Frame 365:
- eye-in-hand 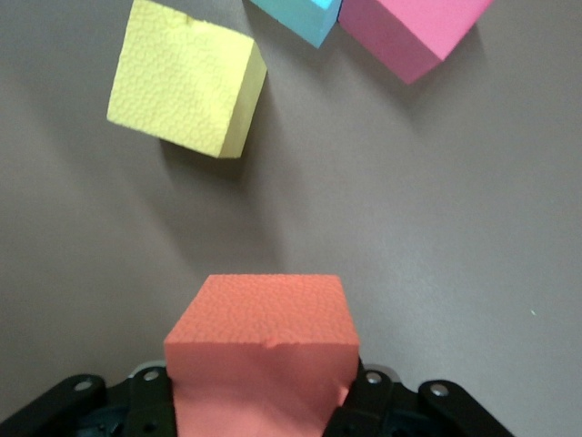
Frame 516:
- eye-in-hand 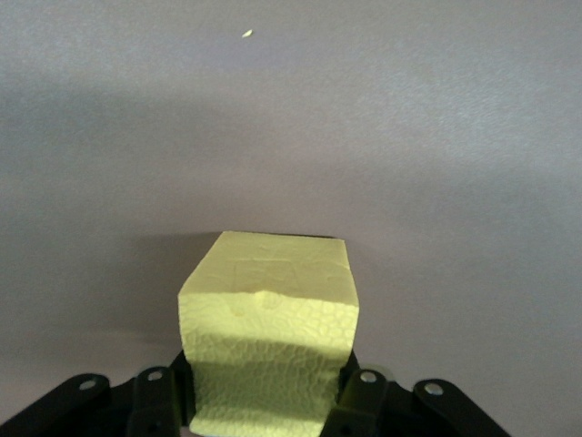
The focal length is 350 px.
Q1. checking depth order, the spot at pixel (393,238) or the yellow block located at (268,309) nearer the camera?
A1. The yellow block located at (268,309)

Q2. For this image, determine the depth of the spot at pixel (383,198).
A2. 17.0 centimetres

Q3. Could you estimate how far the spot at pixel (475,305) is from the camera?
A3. 19.0 centimetres

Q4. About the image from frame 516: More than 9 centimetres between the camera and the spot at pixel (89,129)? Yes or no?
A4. Yes

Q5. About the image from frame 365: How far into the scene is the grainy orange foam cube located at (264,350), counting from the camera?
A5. 11.2 centimetres

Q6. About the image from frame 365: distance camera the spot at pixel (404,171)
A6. 23.6 centimetres

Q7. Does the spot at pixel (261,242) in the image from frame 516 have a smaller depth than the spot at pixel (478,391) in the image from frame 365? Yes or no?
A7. Yes

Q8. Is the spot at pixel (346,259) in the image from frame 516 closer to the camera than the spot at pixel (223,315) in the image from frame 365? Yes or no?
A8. No

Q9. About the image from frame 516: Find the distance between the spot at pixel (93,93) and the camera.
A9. 15.0 centimetres

